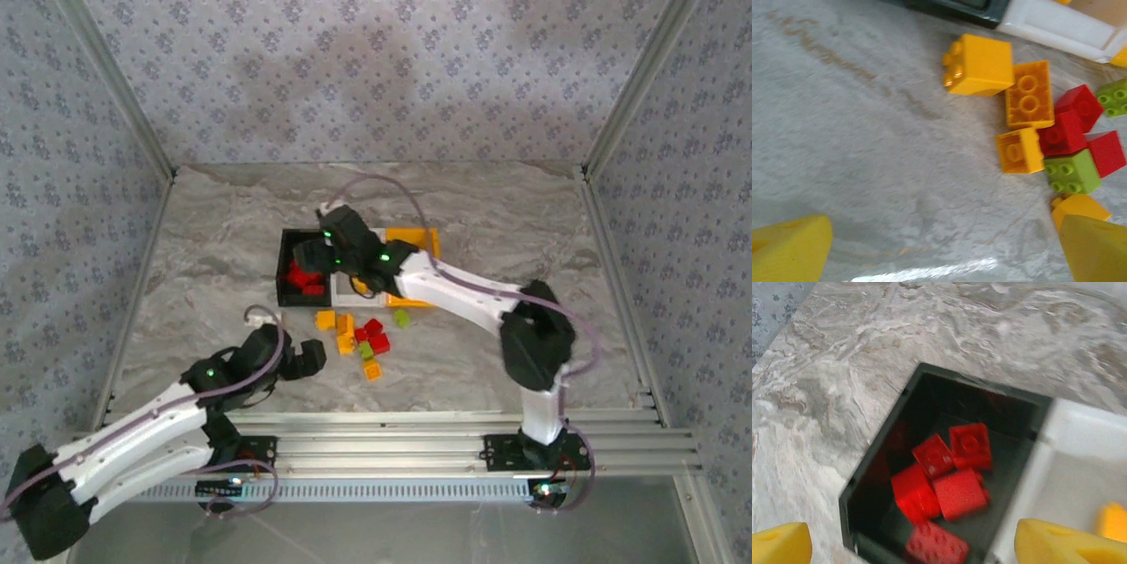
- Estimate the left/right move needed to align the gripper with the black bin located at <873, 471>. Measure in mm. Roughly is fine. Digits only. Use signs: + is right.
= -31
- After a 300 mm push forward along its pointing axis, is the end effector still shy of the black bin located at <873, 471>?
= no
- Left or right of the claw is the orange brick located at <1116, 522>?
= right
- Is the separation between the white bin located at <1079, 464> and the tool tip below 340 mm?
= yes
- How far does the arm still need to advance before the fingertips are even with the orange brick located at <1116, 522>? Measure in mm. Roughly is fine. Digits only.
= 80
